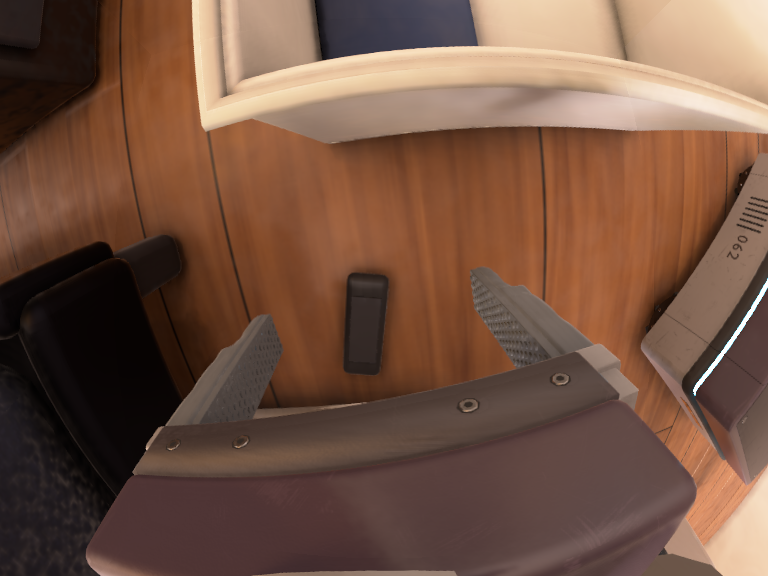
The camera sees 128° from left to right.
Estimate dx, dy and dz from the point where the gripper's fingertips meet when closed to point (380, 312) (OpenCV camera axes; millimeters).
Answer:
(2, 16, 220)

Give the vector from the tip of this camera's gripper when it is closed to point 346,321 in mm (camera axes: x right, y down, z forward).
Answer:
(-39, 28, 229)

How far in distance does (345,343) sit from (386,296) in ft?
0.266

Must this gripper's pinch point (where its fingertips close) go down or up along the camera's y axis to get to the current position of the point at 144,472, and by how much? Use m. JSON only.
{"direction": "down", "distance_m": 0.030}

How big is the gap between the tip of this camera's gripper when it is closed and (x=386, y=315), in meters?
0.244

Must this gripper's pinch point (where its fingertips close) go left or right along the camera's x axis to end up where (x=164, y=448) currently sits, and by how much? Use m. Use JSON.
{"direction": "left", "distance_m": 0.049}

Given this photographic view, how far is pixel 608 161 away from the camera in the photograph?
0.357 meters

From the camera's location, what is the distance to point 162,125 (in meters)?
0.337

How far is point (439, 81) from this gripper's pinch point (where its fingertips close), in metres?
0.121

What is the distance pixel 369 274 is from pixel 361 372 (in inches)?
5.20

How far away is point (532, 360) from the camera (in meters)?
0.107

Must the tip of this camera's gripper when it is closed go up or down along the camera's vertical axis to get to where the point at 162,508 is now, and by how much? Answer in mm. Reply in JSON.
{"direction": "down", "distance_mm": 30}

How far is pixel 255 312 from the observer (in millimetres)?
426

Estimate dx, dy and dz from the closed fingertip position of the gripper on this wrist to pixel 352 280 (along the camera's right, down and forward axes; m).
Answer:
(-0.030, -0.022, 0.209)

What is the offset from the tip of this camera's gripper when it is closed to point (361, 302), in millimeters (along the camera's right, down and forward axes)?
(-20, 4, 214)

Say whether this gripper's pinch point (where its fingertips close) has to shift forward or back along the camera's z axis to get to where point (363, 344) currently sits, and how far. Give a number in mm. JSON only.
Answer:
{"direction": "forward", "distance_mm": 234}

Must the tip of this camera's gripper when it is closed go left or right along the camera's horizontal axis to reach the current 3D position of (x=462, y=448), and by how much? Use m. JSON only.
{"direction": "right", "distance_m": 0.020}

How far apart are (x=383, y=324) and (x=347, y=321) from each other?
0.044 m

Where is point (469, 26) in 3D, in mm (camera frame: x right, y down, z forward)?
(87, -265, 271)

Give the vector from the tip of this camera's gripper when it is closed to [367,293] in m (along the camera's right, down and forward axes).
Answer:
(-0.013, -0.007, 0.213)
